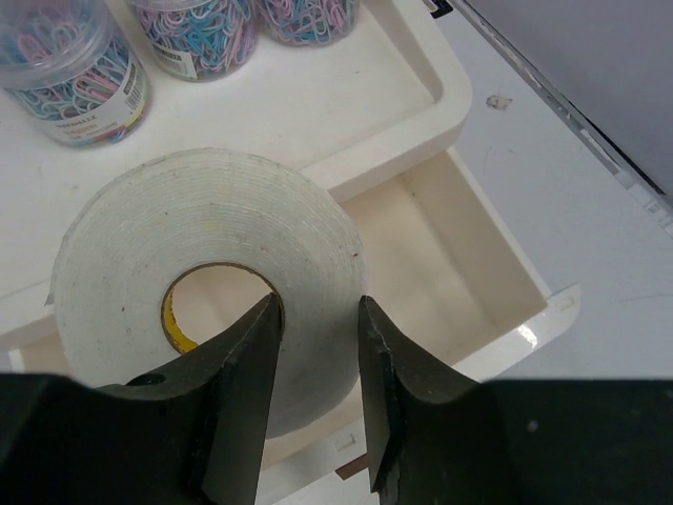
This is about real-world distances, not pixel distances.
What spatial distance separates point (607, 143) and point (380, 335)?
54.3 cm

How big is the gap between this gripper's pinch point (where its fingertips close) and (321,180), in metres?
0.067

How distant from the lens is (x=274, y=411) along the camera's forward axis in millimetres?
146

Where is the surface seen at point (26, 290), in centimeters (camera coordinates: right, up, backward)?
(-13.2, -1.4, -17.4)

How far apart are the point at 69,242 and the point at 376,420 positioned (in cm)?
10.9

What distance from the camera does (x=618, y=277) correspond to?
434mm

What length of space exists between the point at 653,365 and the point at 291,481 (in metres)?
0.407

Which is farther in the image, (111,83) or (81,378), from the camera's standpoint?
(111,83)

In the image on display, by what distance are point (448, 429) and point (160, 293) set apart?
0.374 ft

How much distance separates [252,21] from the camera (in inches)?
8.54

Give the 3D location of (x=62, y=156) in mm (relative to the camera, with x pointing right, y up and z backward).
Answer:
(-138, 52, -205)

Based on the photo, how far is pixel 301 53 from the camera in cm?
22.6

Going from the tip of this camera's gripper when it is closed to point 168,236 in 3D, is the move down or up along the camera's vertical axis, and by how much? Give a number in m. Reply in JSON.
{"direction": "up", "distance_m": 0.024}

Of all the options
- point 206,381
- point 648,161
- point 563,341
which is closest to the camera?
point 206,381

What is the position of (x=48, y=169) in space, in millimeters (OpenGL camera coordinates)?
(-143, 44, -203)

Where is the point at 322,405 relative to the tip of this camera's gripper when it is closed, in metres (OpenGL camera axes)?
(0.001, -0.037, -0.001)

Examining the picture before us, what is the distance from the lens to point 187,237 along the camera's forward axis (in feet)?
0.435

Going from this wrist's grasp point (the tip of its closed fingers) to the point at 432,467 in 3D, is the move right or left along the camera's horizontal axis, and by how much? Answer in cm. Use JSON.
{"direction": "right", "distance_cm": 1.8}

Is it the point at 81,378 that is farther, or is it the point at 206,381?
the point at 81,378

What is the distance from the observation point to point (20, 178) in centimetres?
20.1

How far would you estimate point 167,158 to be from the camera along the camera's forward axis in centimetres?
13.0

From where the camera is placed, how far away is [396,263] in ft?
0.880

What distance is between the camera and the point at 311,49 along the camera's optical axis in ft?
0.744

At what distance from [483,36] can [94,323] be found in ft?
1.965

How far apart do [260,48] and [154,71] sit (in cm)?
5.9

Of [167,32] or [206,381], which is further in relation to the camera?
[167,32]

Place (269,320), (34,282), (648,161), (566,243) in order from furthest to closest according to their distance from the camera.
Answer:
(648,161) > (566,243) > (34,282) > (269,320)
